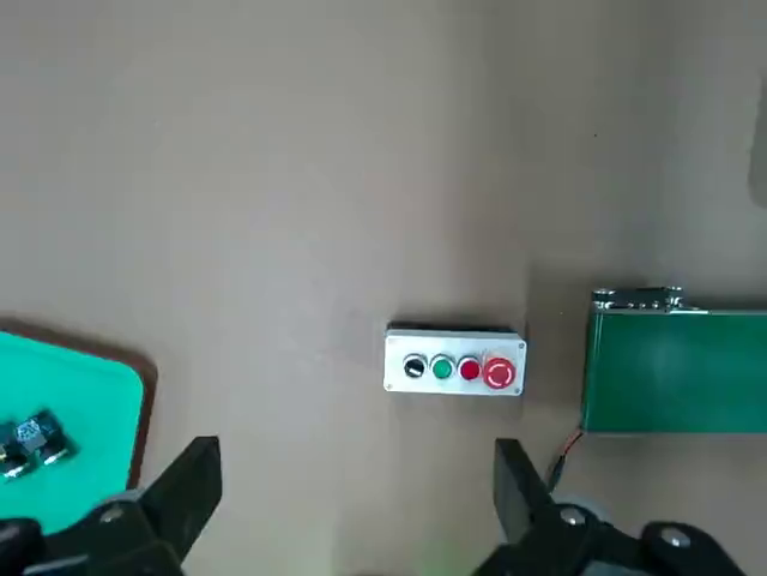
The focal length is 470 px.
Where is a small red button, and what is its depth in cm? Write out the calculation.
Pixel: (499, 372)
Edges: (483, 373), (514, 373)
Span in the image = 514 − 483 = 31 px
Physical span ≈ 3.7 cm
Depth = focal length × physical span / span in the image = 470 × 3.7 / 31 = 56.1 cm
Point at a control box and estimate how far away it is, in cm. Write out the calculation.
Pixel: (477, 363)
Edges: (385, 359), (524, 364)
Span in the image = √((524 − 385)² + (364 − 359)²) = 139 px
Physical span ≈ 16.8 cm
Depth = focal length × physical span / span in the image = 470 × 16.8 / 139 = 56.8 cm
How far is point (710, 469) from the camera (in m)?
0.651
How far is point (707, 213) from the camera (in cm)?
59.1
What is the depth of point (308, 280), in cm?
61.6
